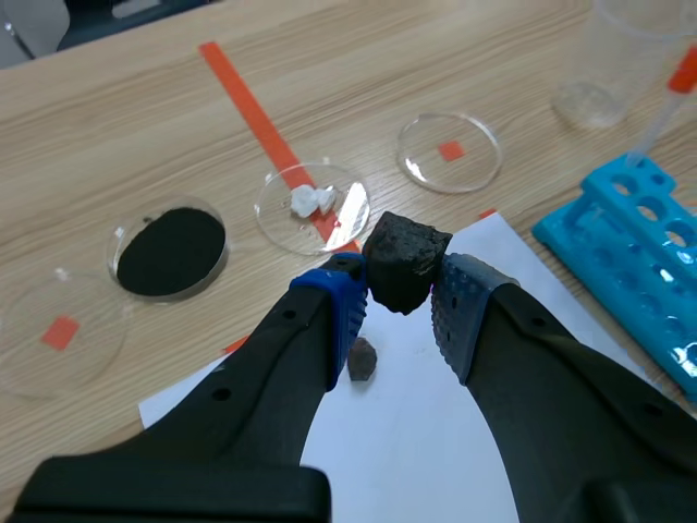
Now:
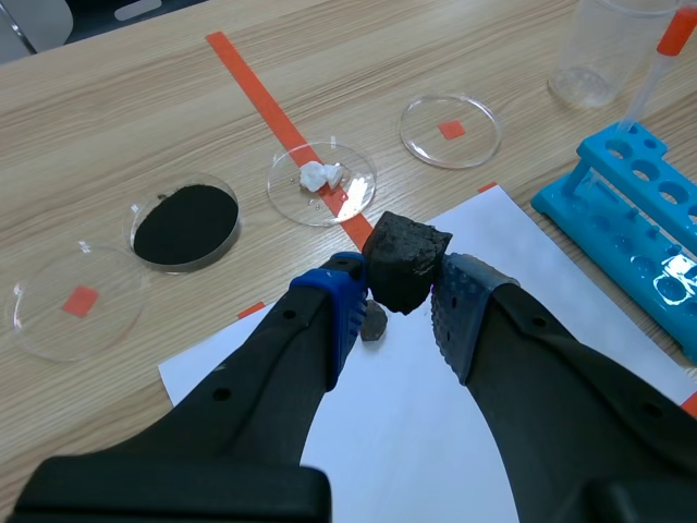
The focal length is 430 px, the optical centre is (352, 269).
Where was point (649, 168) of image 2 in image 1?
[656, 204]
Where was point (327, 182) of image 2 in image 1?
[318, 208]
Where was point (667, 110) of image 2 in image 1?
[676, 132]
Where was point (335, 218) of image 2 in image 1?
[327, 246]
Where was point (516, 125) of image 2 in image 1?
[518, 147]
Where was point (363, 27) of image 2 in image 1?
[361, 38]
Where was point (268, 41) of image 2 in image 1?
[263, 52]
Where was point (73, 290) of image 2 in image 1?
[53, 320]
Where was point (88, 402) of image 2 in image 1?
[65, 443]
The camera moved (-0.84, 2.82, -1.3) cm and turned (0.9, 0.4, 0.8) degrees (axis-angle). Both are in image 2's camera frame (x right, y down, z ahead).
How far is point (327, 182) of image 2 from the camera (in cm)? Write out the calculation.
In image 1: (318, 208)
Lens distortion: small
With the camera's turn undone = (318, 208) rotated by (-0.9, -0.4, -0.8) degrees = (314, 215)
Shift in y = 215 - 182 = 33 px
Pixels from centre = 215 - 269 = -54 px
Depth = (focal length * move down - pixels from centre * move ahead) / shift = (430 * 2.82 - (-54) * (-1.3)) / 33 = (1212.6 - 70.2) / 33 = 1142.4 / 33 = 34.6 cm
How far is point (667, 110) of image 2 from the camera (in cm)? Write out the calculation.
In image 1: (676, 132)
Lens distortion: small
With the camera's turn undone = (676, 132) rotated by (-0.9, -0.4, -0.8) degrees = (668, 136)
Shift in y = 136 - 110 = 26 px
Pixels from centre = 136 - 269 = -133 px
Depth = (focal length * move down - pixels from centre * move ahead) / shift = (430 * 2.82 - (-133) * (-1.3)) / 26 = (1212.6 - 172.9) / 26 = 1039.7 / 26 = 40.0 cm
